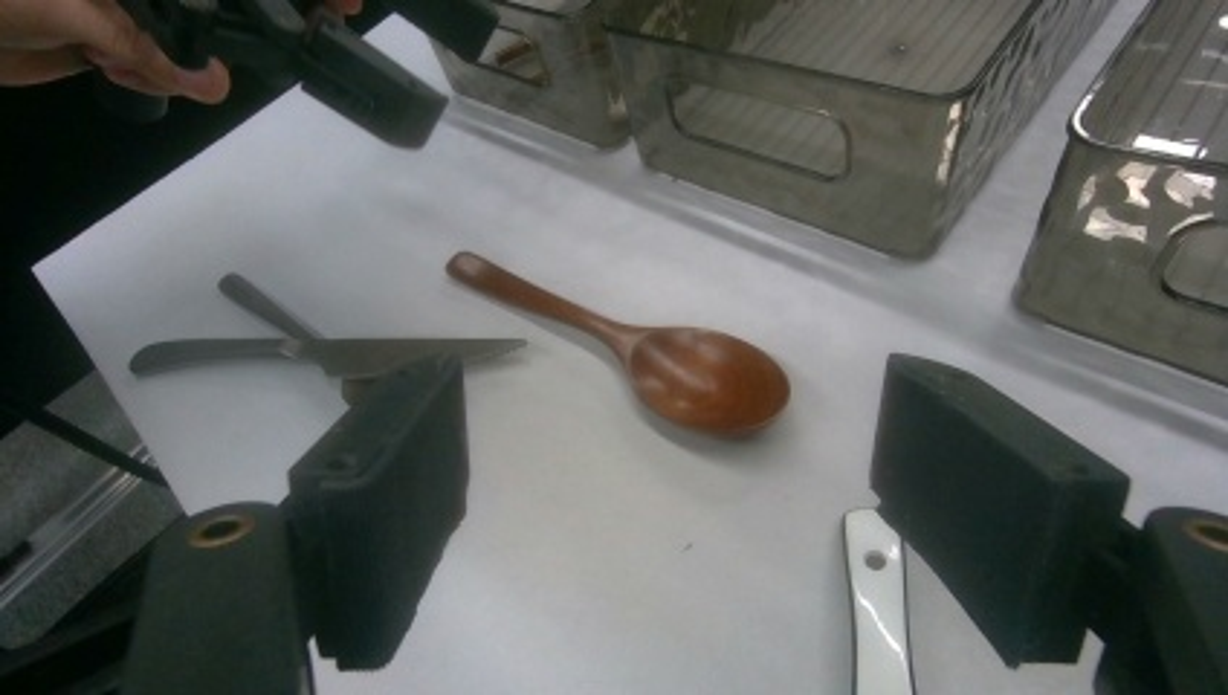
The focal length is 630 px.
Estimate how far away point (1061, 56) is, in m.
0.265
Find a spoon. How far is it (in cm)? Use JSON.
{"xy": [711, 383], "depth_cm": 22.2}
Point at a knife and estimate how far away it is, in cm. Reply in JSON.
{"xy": [360, 357], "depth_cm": 28.7}
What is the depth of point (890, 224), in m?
0.241
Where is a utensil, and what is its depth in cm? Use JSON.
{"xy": [873, 540], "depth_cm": 18.8}
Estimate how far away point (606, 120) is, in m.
0.324
